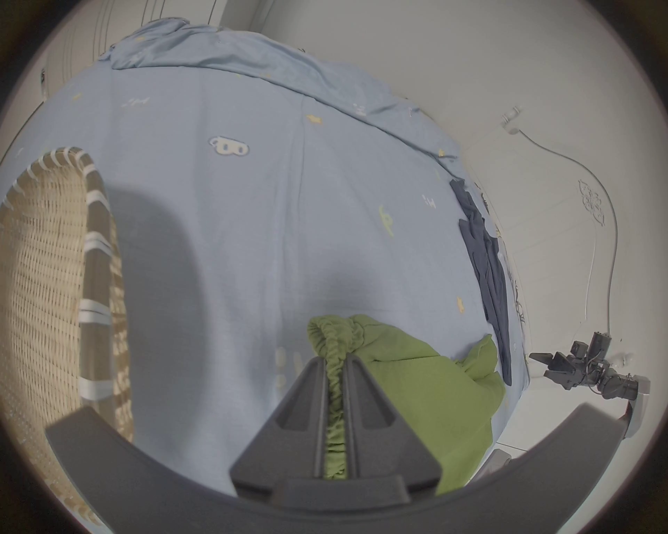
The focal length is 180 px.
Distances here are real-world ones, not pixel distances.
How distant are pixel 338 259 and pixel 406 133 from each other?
0.51 m

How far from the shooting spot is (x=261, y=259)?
0.511 ft

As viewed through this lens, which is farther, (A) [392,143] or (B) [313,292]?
(A) [392,143]

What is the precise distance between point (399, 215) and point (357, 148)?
155mm

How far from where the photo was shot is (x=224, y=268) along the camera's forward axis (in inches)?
5.40

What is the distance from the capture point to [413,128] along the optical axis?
0.45 meters

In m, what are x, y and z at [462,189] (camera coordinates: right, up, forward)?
(0.478, 0.285, 0.549)

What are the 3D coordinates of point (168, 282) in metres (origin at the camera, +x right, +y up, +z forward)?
(-0.131, -0.013, 0.111)

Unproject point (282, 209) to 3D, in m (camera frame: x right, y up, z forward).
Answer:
(-0.055, 0.062, 0.183)

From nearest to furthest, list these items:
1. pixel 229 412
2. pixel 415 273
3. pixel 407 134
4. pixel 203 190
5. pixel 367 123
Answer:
1. pixel 229 412
2. pixel 203 190
3. pixel 415 273
4. pixel 367 123
5. pixel 407 134

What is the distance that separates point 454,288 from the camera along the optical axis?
0.31 m

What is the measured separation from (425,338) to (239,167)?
32.2 centimetres

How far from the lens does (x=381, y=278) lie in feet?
0.72

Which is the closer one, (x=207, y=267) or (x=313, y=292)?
(x=207, y=267)

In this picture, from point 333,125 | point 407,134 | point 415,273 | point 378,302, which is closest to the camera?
point 378,302

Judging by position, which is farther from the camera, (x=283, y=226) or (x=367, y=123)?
(x=367, y=123)

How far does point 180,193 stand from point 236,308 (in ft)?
0.41

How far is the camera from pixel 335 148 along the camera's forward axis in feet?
0.89

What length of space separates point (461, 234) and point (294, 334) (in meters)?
0.50

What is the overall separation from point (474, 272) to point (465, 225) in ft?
0.49

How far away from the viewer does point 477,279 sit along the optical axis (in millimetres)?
395

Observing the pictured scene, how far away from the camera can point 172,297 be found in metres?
0.11

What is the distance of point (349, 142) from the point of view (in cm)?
30.2
